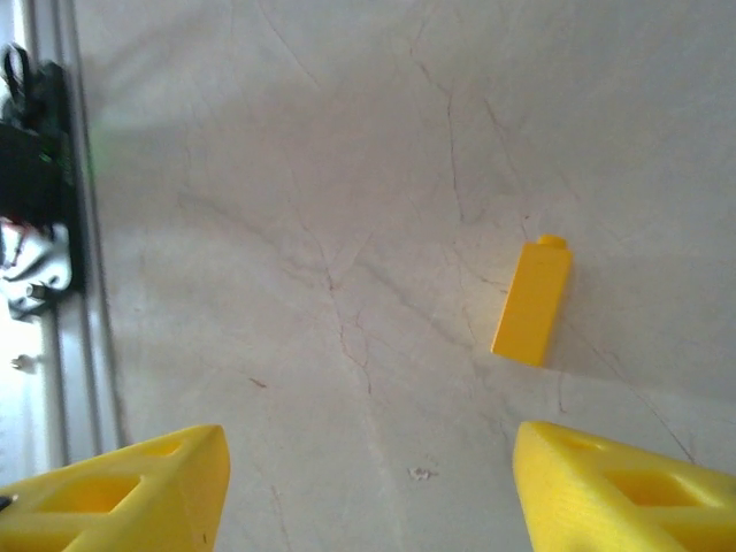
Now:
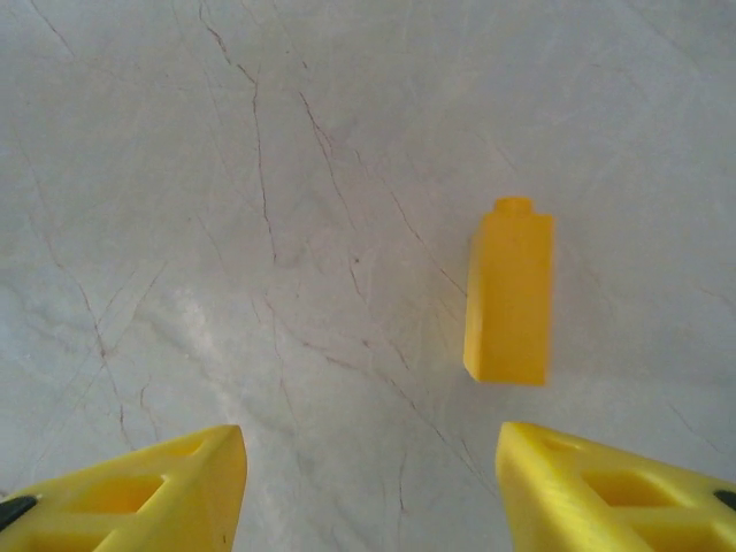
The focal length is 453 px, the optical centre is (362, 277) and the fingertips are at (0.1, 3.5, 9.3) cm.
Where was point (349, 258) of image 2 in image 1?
[520, 215]
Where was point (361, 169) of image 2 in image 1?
[531, 150]
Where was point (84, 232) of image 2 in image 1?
[322, 206]
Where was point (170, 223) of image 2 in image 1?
[384, 196]
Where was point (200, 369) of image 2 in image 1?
[401, 299]
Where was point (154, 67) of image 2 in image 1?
[376, 92]
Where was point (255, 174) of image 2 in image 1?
[448, 159]
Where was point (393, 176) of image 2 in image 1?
[557, 153]
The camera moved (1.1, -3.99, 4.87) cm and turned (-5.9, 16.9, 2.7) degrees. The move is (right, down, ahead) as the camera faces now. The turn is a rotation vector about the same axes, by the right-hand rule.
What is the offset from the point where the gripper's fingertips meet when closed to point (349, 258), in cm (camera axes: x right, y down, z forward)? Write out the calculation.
Match in image 1: (520, 215)
Lens distortion: small
With the camera's turn undone = (520, 215) rotated by (5.9, -16.9, -2.7) degrees = (378, 167)
Disparity in y = 167 − 258 = -91 px
Pixels from centre = 167 − 277 = -110 px
Depth = (focal length × move down − pixels from centre × move ahead) / disparity = (453 × (-3.99) − (-110) × 4.87) / (-91) = (-1807.47 − (-535.7)) / (-91) = -1271.77 / (-91) = 14.0 cm
Right of the camera = (x − centre x) × depth / focal length = (349 − 362) × 14.0 / 453 = -0.4 cm
Down from the camera = (y − centre y) × depth / focal length = (258 − 277) × 14.0 / 453 = -0.6 cm
From the fingertips = (right, down, depth) − fingertips = (-0.4, -0.6, 14.0) − (0.1, 3.5, 9.3) = (-0.5, -4.1, 4.7) cm
Would closing now pinch that exact spot? no
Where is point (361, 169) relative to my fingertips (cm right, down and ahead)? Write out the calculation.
Match in image 1: (531, 150)
Lens distortion: small
With the camera's turn undone = (531, 150) rotated by (5.9, -16.9, -2.7) degrees = (386, 103)
Disparity in y = 103 − 169 = -66 px
Pixels from centre = 103 − 277 = -174 px
Depth = (focal length × move down − pixels from centre × move ahead) / disparity = (453 × (-3.99) − (-174) × 4.87) / (-66) = (-1807.47 − (-847.38)) / (-66) = -960.09 / (-66) = 14.5 cm
Right of the camera = (x − centre x) × depth / focal length = (361 − 362) × 14.5 / 453 = 0.0 cm
Down from the camera = (y − centre y) × depth / focal length = (169 − 277) × 14.5 / 453 = -3.5 cm
From the fingertips = (right, down, depth) − fingertips = (0.0, -3.5, 14.5) − (0.1, 3.5, 9.3) = (-0.1, -7.0, 5.2) cm
Would closing now pinch that exact spot? no
